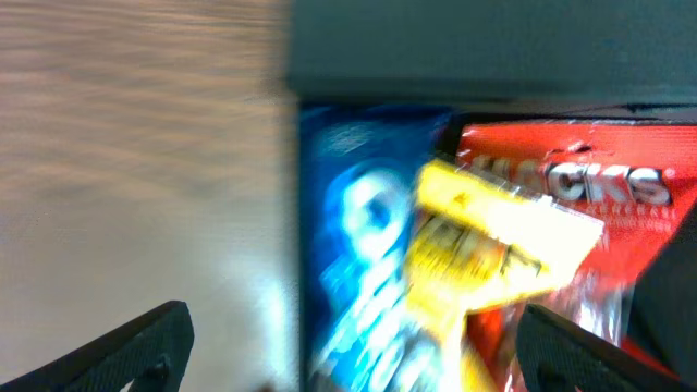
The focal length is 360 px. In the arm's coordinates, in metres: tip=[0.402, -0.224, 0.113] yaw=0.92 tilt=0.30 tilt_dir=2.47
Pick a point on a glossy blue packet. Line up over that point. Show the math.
Glossy blue packet: at (366, 143)
Where the gripper would land: (347, 256)
Error right in the image ≈ 0.007 m
Error up in the image ≈ 0.047 m
Image right, in the arm's axes = (cos(yaw), sin(yaw)) = (cos(0.92), sin(0.92)) = (0.606, 0.796)
Image up, in the arm's axes = (-sin(yaw), cos(yaw)) = (-0.796, 0.606)
Move = error right · image right + error up · image up = 0.007 · (0.606, 0.796) + 0.047 · (-0.796, 0.606) = (-0.033, 0.034) m
Target = tip + move = (0.402, -0.224) + (-0.033, 0.034) = (0.369, -0.190) m
Distance to move = √((-0.033)² + 0.034²) = 0.047 m
Lined up already (within 0.02 m)? 0.047 ≥ 0.02, so no
